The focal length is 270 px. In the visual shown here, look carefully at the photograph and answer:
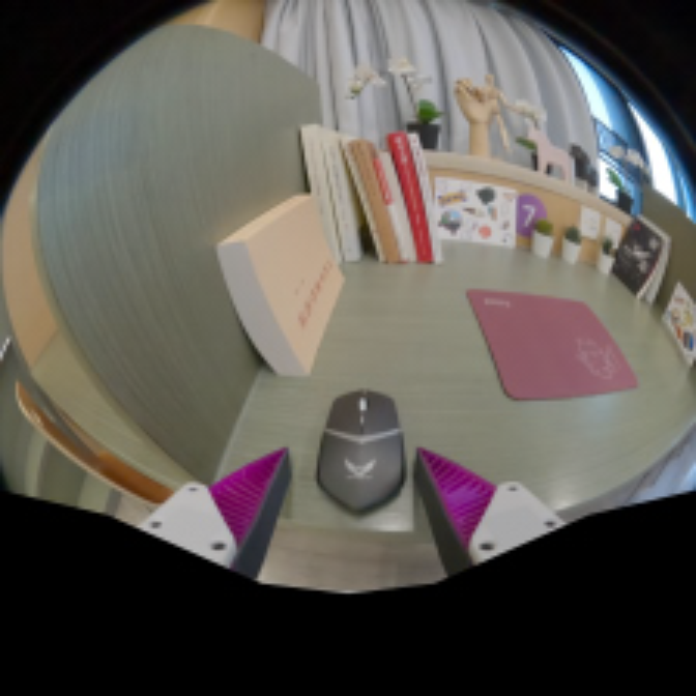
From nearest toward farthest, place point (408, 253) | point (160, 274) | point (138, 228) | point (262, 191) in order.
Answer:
1. point (138, 228)
2. point (160, 274)
3. point (262, 191)
4. point (408, 253)

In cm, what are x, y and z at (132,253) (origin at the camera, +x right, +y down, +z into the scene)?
(-12.2, -5.3, 10.8)

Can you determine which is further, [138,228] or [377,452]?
[377,452]

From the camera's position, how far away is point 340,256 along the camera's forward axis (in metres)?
0.485

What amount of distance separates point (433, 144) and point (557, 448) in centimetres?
65.7

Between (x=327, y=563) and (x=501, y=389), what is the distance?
0.878 meters

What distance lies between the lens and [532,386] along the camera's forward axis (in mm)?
236

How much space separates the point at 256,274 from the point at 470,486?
0.685 ft

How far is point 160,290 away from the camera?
138 millimetres

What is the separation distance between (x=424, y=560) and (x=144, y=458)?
3.020 feet

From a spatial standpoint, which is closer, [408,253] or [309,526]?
[309,526]

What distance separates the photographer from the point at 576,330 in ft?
0.971

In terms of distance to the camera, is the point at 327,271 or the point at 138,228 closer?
the point at 138,228

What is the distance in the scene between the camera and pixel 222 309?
8.38 inches

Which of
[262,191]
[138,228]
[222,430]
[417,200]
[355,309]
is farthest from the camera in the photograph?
[417,200]

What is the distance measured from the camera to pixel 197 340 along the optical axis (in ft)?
0.594

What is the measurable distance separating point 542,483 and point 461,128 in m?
0.978

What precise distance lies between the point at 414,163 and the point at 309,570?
45.22 inches

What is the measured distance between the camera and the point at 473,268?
0.452 meters

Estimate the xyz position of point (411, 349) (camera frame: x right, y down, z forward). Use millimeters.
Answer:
(70, 3, 299)

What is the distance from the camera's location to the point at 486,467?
0.184 meters

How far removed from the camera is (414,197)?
1.293ft

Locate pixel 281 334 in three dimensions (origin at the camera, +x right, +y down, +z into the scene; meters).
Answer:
(-0.062, -0.012, 0.247)
